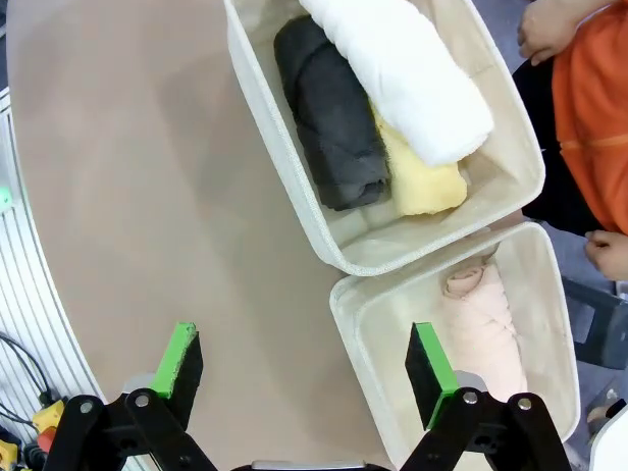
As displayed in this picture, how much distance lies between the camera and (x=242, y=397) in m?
0.411

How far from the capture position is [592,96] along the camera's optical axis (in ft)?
1.261

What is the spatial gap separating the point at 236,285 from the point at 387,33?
299 millimetres

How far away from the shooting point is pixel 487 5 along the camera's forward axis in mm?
1301

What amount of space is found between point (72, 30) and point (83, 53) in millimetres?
43

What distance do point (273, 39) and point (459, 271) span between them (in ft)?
1.118

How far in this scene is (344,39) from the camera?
295 millimetres

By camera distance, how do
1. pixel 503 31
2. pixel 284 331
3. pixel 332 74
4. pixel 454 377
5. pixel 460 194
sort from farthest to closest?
pixel 503 31 → pixel 284 331 → pixel 460 194 → pixel 332 74 → pixel 454 377

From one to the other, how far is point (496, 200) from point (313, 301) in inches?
8.97

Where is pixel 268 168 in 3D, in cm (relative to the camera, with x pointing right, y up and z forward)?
(-4.9, 7.3, 39.8)

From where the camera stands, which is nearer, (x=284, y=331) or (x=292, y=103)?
(x=292, y=103)

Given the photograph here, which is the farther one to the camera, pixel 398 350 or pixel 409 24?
pixel 398 350

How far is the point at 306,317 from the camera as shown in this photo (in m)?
0.419

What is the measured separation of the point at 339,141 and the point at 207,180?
5.98 inches

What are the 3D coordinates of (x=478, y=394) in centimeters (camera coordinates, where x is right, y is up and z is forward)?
(4.8, -4.6, 9.4)

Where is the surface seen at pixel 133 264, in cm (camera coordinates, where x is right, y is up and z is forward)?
(-20.1, -3.2, 37.7)

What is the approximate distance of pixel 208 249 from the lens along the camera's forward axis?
393mm

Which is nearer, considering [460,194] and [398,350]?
[460,194]

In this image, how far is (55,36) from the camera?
0.335 metres

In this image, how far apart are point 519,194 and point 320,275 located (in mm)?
232

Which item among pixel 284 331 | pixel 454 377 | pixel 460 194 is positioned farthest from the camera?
pixel 284 331

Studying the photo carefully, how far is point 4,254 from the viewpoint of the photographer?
45.3 cm

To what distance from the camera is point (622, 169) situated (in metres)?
0.370
